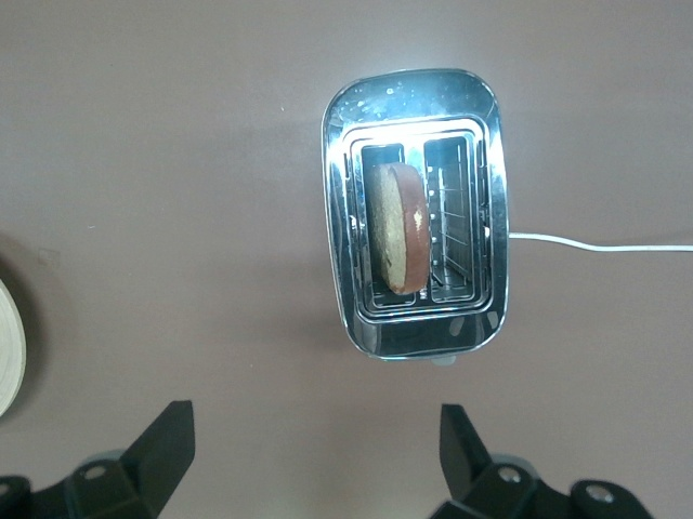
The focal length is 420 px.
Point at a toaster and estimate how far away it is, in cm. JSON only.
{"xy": [431, 121], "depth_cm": 34.2}
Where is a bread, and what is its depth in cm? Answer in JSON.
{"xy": [395, 195], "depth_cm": 31.3}
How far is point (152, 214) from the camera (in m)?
0.543
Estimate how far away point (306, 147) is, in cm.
52.7
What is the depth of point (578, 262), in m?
0.547
